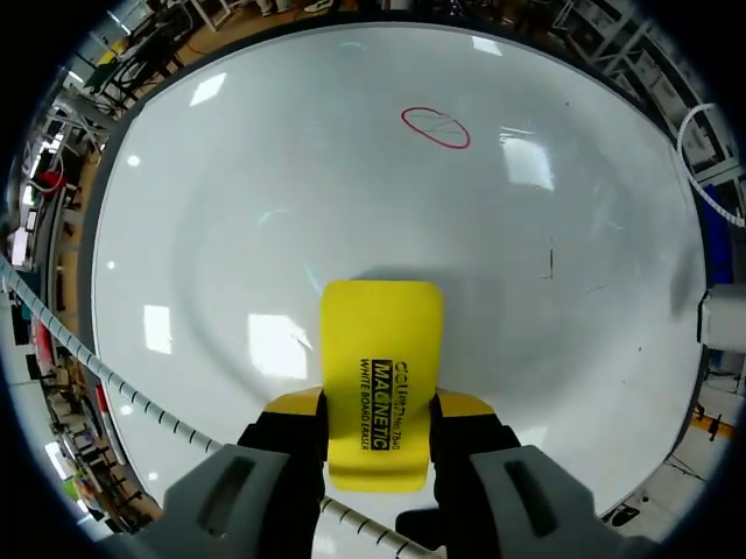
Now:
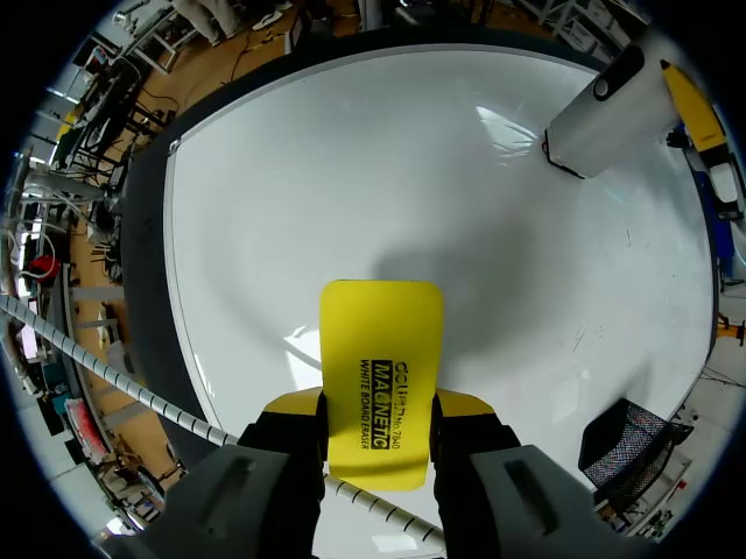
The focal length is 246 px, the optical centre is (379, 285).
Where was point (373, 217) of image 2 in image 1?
[188, 185]
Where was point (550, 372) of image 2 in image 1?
hidden
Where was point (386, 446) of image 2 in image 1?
moved
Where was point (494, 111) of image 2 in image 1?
[356, 78]
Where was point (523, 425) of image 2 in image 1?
hidden
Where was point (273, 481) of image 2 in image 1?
on the gripper
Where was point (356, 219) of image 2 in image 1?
[179, 186]
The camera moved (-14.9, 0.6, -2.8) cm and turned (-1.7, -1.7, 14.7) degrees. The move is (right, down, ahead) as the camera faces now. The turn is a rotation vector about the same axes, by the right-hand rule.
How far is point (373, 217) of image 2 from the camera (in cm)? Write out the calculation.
Same point in image 1: (188, 185)
Lens distortion: too large to triangulate
Estimated depth ~ 16.2 cm
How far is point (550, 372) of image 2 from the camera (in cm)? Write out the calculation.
Same point in image 1: hidden, so can't triangulate
Estimated depth ~ 15.2 cm
